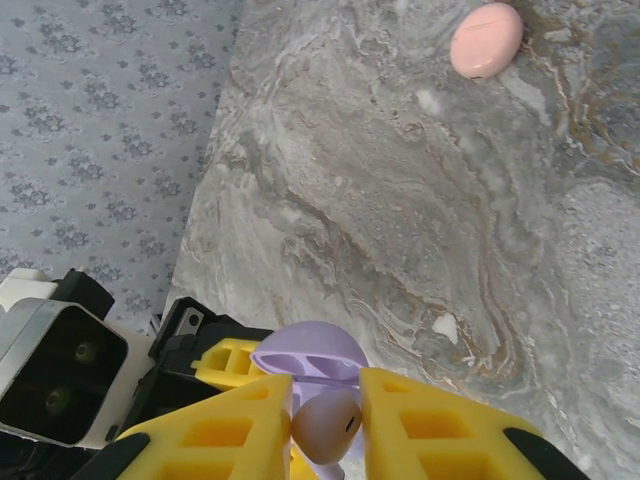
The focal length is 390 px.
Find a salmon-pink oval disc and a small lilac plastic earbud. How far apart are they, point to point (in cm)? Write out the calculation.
Salmon-pink oval disc: at (487, 39), depth ≈ 26.1 cm
Small lilac plastic earbud: at (325, 425), depth ≈ 8.5 cm
Difference in the image plane ≈ 20.8 cm
Depth difference = 26.1 − 8.5 = 17.6 cm
Total distance = √(difference in the image plane² + depth difference²) = √(20.8² + 17.6²) = 27.2 cm
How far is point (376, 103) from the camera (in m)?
0.364
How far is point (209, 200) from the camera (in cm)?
62.4
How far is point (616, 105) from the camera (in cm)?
21.6
